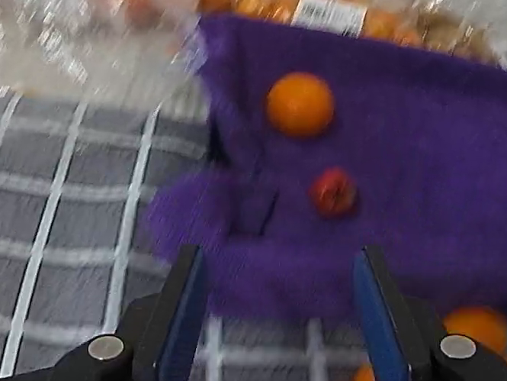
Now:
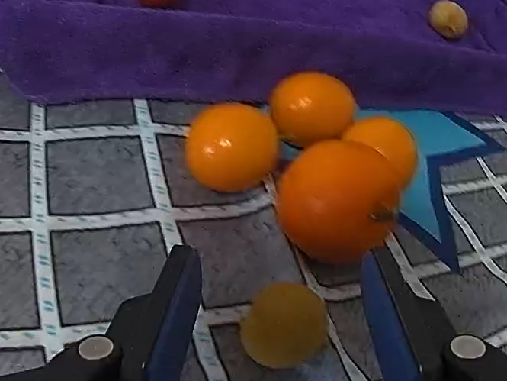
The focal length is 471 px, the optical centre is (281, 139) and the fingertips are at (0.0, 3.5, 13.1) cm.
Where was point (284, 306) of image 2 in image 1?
out of view
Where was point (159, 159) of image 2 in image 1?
out of view
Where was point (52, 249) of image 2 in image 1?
out of view
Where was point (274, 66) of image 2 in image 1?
[443, 299]
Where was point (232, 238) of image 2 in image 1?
out of view
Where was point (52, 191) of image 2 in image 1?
out of view
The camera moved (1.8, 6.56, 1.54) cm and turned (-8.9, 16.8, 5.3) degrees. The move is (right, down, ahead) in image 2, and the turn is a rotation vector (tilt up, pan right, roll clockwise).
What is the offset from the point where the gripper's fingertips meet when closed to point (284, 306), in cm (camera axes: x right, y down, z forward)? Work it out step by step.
Match in image 1: out of view, so can't triangulate
Depth ≈ 12.3 cm
Right of the camera ≈ 0.1 cm
Down from the camera ≈ 4.6 cm
Offset = (right, down, depth) − fingertips = (0.1, 4.6, 12.3) − (0.0, 3.5, 13.1) = (0.1, 1.1, -0.8) cm
Between the fingers? yes
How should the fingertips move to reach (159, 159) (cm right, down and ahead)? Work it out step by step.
Match in image 1: out of view, so can't triangulate
Depth ≈ 16.7 cm
Right of the camera = (x − centre x) × depth ÷ focal length = (159 − 281) × 16.7 ÷ 471 = -4.3 cm
Down from the camera = (y − centre y) × depth ÷ focal length = (159 − 139) × 16.7 ÷ 471 = 0.7 cm
Offset = (right, down, depth) − fingertips = (-4.3, 0.7, 16.7) − (0.0, 3.5, 13.1) = (-4.3, -2.8, 3.6) cm
Between the fingers? no
